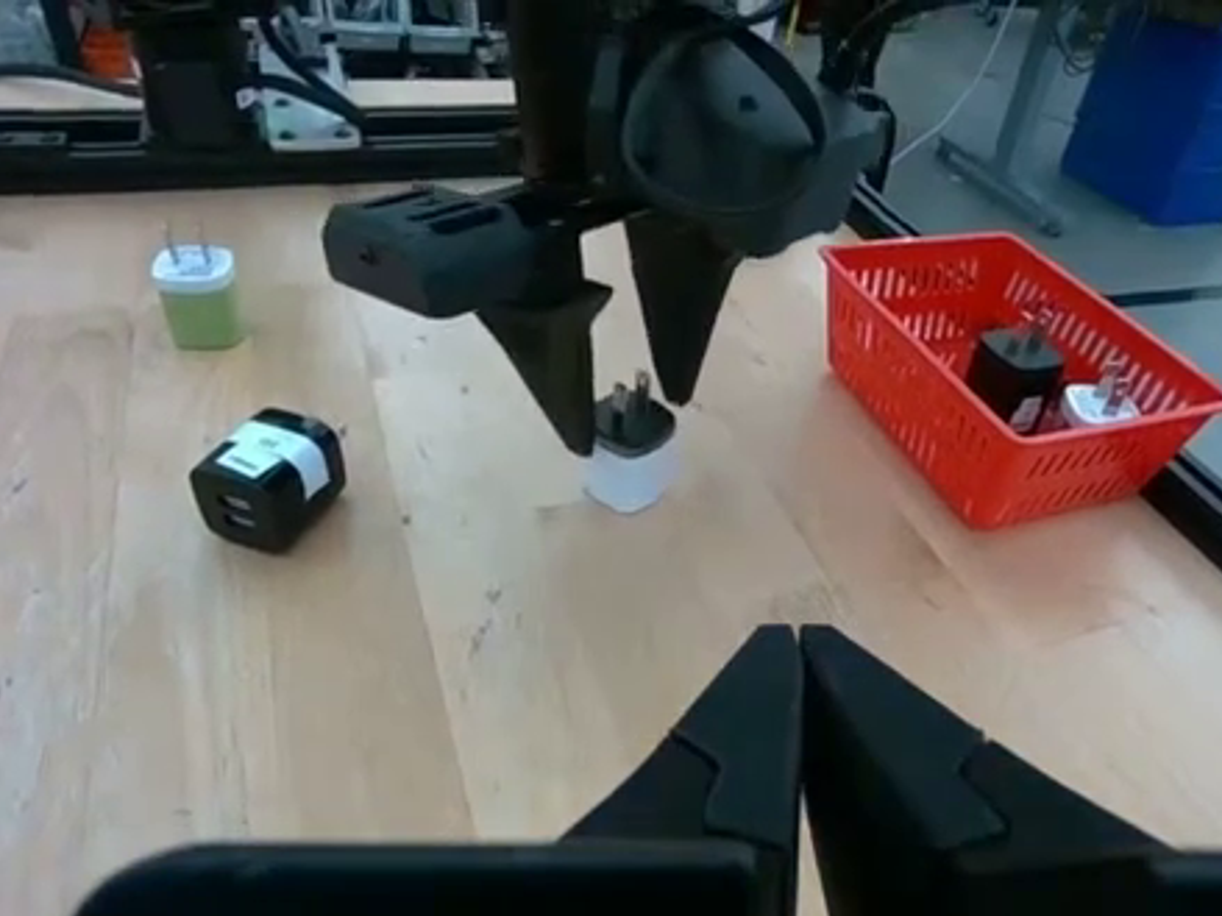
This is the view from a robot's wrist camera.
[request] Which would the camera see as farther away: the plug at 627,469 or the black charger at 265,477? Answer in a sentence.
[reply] Depth comparison of the plug at 627,469 and the black charger at 265,477: the farther is the plug.
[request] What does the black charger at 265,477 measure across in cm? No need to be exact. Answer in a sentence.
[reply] The real-world width of the black charger at 265,477 is close to 5 centimetres.
